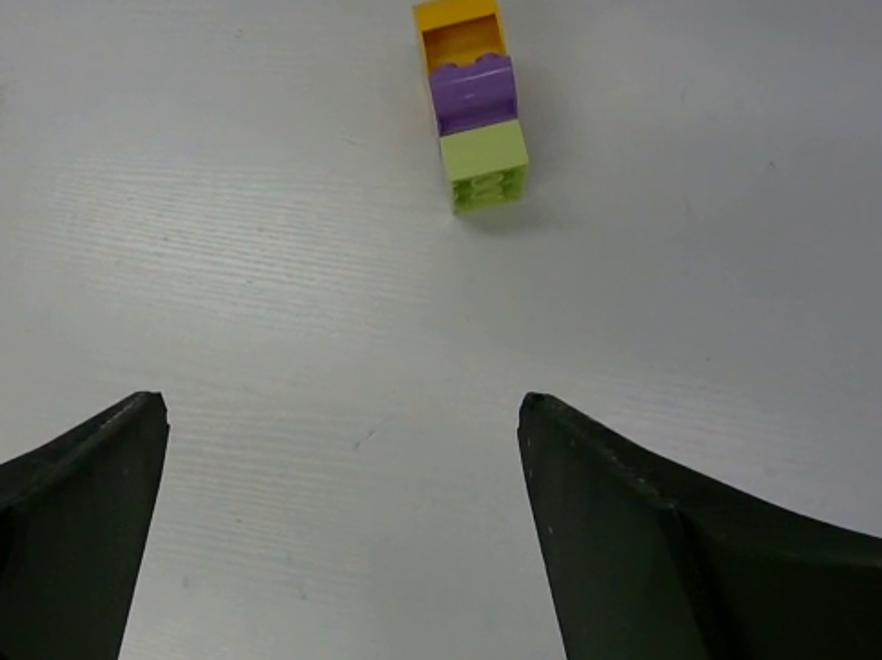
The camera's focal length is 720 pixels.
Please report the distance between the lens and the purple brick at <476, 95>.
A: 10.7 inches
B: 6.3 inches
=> A
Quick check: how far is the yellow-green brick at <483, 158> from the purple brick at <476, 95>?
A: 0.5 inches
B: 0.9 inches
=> B
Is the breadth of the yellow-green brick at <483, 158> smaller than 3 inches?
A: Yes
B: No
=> A
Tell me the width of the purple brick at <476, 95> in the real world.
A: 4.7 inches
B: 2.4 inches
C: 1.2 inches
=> C
